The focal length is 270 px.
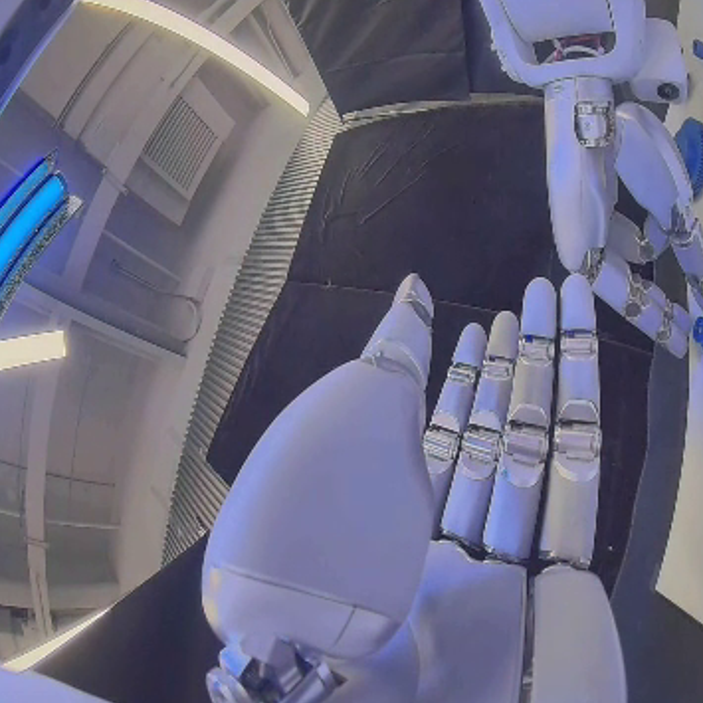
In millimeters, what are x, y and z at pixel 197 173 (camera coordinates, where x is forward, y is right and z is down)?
(1628, -1112, -1022)

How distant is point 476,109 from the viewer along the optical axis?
89.7 centimetres

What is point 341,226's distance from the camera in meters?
1.065

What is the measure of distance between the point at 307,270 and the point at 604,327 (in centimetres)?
104.8

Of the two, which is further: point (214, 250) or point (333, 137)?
point (214, 250)

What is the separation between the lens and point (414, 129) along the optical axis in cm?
102.4

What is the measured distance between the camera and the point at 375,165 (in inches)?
42.25

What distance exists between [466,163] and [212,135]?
1797 millimetres

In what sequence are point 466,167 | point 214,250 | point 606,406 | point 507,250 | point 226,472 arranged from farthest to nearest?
point 214,250, point 226,472, point 466,167, point 507,250, point 606,406

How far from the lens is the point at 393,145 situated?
41.61 inches

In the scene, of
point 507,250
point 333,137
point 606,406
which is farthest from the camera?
point 333,137

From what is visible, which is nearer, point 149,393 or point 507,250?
point 507,250

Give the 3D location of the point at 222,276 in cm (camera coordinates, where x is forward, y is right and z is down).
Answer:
(149.1, -76.2, -36.2)

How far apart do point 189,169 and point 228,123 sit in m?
0.428

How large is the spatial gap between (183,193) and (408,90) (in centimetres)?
152.9

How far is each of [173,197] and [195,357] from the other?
0.945 meters

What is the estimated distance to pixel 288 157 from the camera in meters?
1.534

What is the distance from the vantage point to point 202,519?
105.7 centimetres

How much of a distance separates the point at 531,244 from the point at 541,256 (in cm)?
4.3

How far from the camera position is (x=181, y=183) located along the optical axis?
5.131 ft

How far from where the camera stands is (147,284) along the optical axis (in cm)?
150.1

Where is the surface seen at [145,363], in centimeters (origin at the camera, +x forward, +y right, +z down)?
(138.7, -125.5, 3.0)

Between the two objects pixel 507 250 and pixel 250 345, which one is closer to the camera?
pixel 507 250
